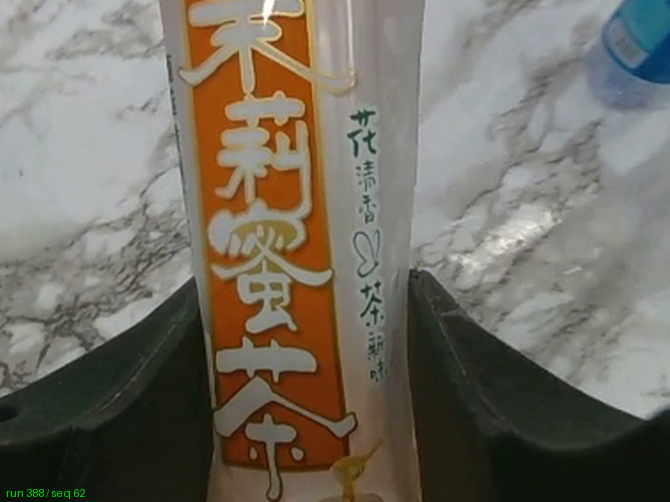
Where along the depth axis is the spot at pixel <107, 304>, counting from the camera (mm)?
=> 381
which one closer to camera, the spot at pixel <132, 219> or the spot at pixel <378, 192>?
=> spot at pixel <378, 192>
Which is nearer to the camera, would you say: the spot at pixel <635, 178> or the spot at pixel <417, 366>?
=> spot at pixel <417, 366>
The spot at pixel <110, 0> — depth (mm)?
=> 429
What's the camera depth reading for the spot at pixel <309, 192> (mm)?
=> 98
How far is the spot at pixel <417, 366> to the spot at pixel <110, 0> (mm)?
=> 408
